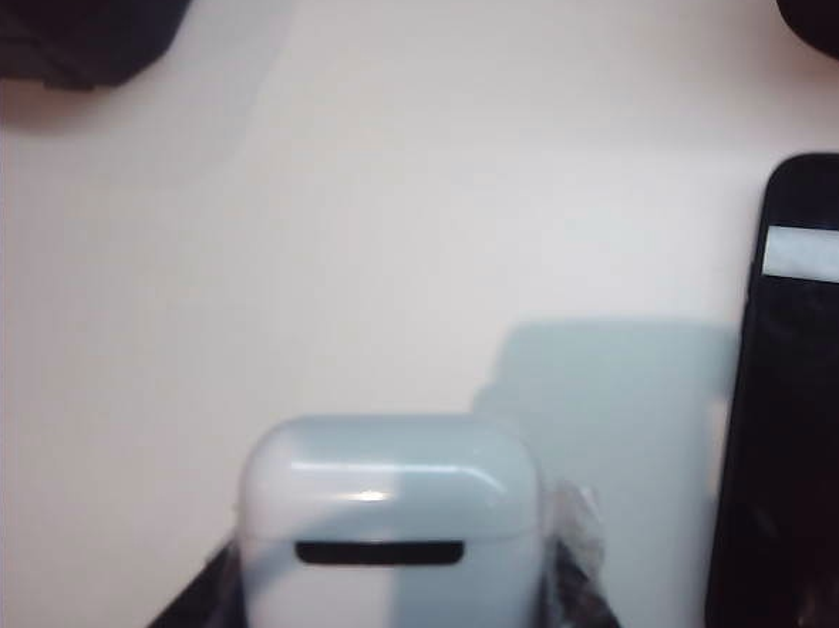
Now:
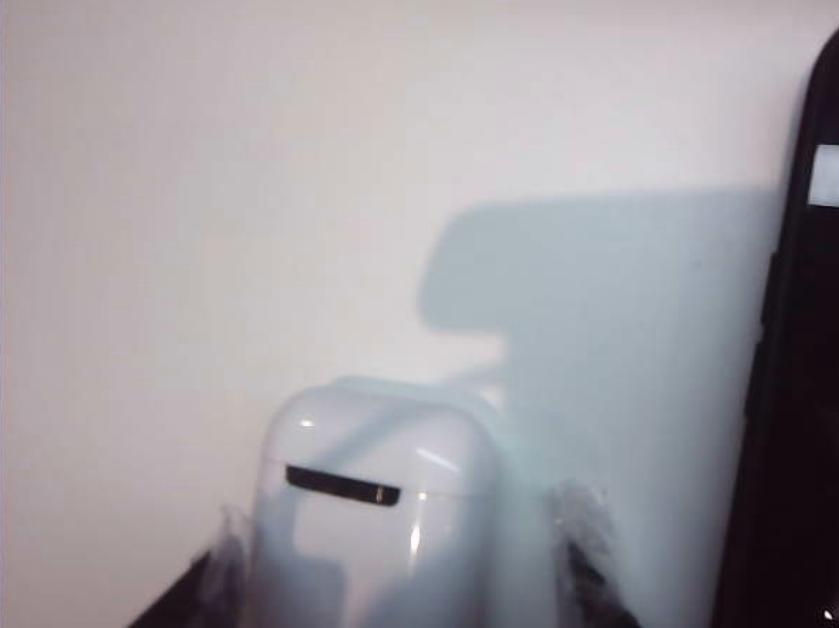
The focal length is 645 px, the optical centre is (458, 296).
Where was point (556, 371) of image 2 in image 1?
[639, 318]
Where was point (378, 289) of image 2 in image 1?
[537, 280]
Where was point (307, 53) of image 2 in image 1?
[486, 154]
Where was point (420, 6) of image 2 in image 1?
[554, 133]
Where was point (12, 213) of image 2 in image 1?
[282, 240]
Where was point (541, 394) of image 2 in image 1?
[631, 329]
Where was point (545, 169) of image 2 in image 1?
[629, 220]
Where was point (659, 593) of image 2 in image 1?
[694, 417]
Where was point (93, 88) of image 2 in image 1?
[338, 167]
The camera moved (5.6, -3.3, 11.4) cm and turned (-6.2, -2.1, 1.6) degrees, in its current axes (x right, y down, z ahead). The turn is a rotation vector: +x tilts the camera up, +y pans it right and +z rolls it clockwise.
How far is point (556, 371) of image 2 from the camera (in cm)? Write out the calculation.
Same point in image 1: (639, 318)
Lens distortion: small
With the camera's turn undone = (639, 318) rotated by (6.2, 2.1, -1.6) degrees = (665, 242)
Disparity in y = 242 - 371 = -129 px
Pixels from centre = 242 - 296 = -54 px
Depth = (focal length * move down - pixels from centre * move ahead) / disparity = (645 * (-3.3) - (-54) * 11.4) / (-129) = (-2128.5 - (-615.6)) / (-129) = -1512.9 / (-129) = 11.7 cm
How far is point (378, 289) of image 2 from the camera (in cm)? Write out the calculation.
Same point in image 1: (537, 280)
Lens distortion: small
With the camera's turn undone = (537, 280) rotated by (6.2, 2.1, -1.6) degrees = (560, 207)
Disparity in x = 560 - 378 = 182 px
Pixels from centre = 560 - 458 = 102 px
Depth = (focal length * move right - pixels from centre * move ahead) / disparity = (645 * 5.6 - 102 * 11.4) / 182 = (3612 - 1162.8) / 182 = 2449.2 / 182 = 13.5 cm
